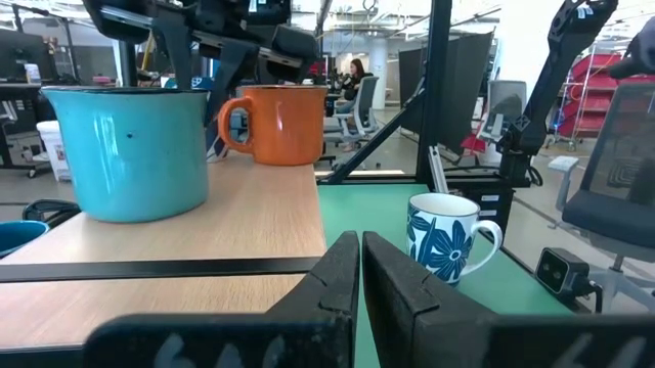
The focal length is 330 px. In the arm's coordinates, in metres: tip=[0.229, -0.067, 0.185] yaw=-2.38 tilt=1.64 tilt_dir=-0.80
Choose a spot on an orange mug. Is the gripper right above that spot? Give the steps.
Orange mug: at (281, 122)
Going straight down, the gripper lands at: (351, 361)
Offset right in the picture ≈ -0.070 m
Offset up in the picture ≈ 0.305 m
Picture right, in the arm's axes = (cos(yaw), sin(yaw)) = (cos(-2.38), sin(-2.38)) = (-0.724, -0.690)
Picture up, in the arm's axes = (-sin(yaw), cos(yaw)) = (0.690, -0.724)
Move = offset right · picture right + offset up · picture up = -0.070 · (-0.724, -0.690) + 0.305 · (0.690, -0.724) = (0.261, -0.173) m
Target = tip + move = (0.229, -0.067) + (0.261, -0.173) = (0.490, -0.240) m
Length of the move = √(0.261² + (-0.173)²) = 0.313 m
Lined up (within 0.02 m)? 0.313 ≥ 0.02, so no
